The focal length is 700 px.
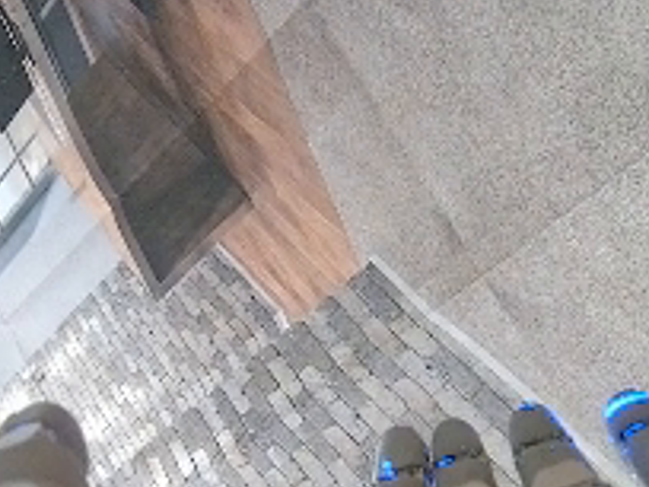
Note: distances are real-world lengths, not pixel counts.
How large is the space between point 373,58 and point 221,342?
227 mm

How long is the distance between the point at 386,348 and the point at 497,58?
0.617 feet

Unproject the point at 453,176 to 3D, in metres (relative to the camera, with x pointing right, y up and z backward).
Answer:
(0.084, 0.036, -0.493)

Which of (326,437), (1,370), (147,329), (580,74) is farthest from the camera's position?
(1,370)

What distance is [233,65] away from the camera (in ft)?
1.839

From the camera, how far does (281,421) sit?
0.549m

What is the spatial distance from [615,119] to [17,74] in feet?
1.629

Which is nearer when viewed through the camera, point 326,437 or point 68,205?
point 326,437

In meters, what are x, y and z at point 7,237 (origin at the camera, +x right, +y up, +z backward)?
(-0.303, 0.002, -0.667)

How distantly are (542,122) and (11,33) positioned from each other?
1.526 ft

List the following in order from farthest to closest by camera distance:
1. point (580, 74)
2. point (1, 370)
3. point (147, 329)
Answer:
point (1, 370) > point (147, 329) > point (580, 74)

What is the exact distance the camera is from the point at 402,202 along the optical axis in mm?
507

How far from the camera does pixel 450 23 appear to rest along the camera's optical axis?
493 millimetres

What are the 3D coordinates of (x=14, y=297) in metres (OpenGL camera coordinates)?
(-0.301, -0.050, -0.667)

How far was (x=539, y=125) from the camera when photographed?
0.470m

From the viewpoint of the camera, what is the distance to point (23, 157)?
655 mm

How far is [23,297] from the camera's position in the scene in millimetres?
662

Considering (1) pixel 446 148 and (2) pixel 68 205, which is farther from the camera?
(2) pixel 68 205

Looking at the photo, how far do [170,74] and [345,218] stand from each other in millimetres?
182

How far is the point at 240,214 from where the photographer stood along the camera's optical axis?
0.561 m

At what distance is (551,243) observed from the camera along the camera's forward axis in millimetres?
466

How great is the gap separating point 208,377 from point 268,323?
2.93 inches
